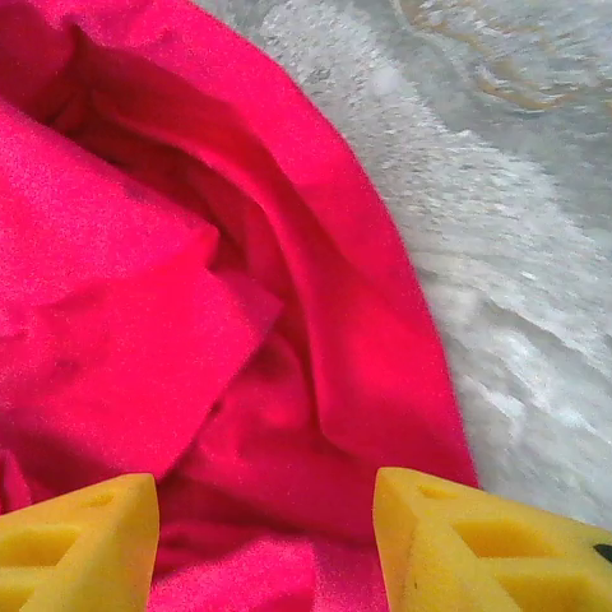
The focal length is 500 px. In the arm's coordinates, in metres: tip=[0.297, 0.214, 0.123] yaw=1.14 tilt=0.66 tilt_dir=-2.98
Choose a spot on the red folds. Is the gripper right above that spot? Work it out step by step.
Red folds: at (144, 292)
Where the gripper would land: (371, 424)
Error right in the picture ≈ -0.071 m
Error up in the picture ≈ 0.049 m
Picture right, in the arm's axes = (cos(yaw), sin(yaw)) = (cos(1.14), sin(1.14)) = (0.418, 0.909)
Picture up, in the arm's axes = (-sin(yaw), cos(yaw)) = (-0.909, 0.418)
Move = error right · picture right + error up · picture up = -0.071 · (0.418, 0.909) + 0.049 · (-0.909, 0.418) = (-0.074, -0.044) m
Target = tip + move = (0.297, 0.214) + (-0.074, -0.044) = (0.223, 0.170) m
Distance to move = √((-0.074)² + (-0.044)²) = 0.086 m
Lined up (within 0.02 m)? 0.086 ≥ 0.02, so no
